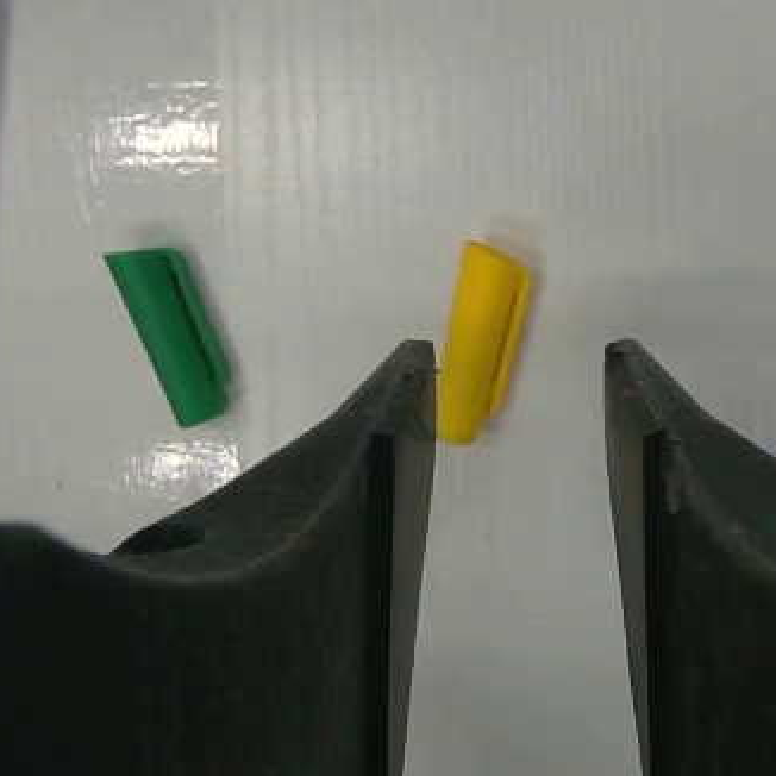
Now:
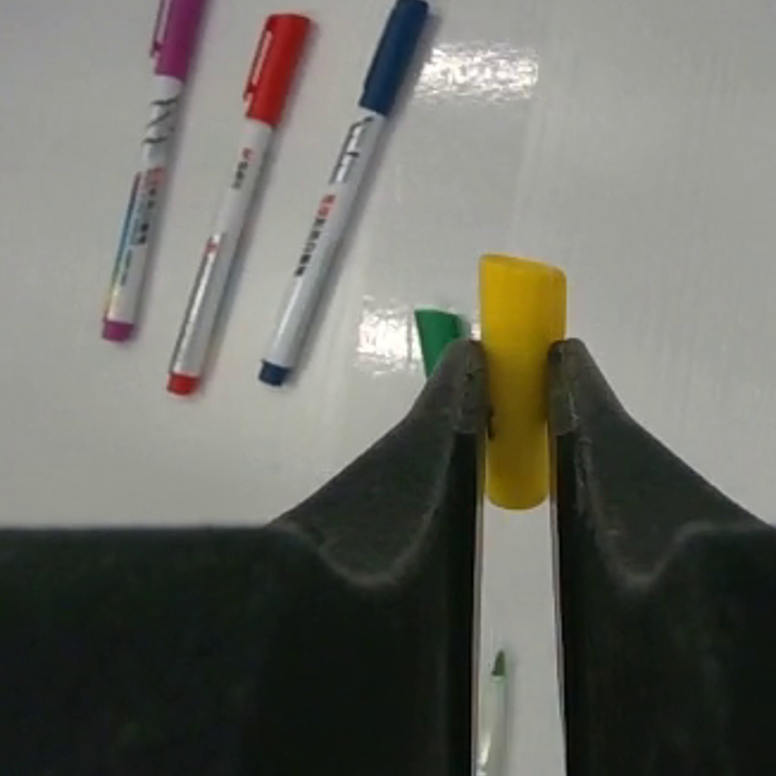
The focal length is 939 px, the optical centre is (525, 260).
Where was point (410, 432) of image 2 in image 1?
on the gripper
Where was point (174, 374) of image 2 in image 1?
out of view
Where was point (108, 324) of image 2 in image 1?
out of view
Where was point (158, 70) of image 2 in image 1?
out of view
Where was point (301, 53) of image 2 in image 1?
out of view
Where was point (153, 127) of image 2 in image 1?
out of view
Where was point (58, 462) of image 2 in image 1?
out of view
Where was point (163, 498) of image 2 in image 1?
out of view
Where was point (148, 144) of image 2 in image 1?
out of view
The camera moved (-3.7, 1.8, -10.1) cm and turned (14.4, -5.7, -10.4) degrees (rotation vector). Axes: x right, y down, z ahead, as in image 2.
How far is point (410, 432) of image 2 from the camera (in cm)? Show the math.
Match in image 1: it moves with the camera, so can't triangulate
Depth by eye ~ 10.3 cm
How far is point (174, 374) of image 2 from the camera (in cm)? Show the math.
Match in image 1: out of view, so can't triangulate
Depth by eye ~ 32.6 cm
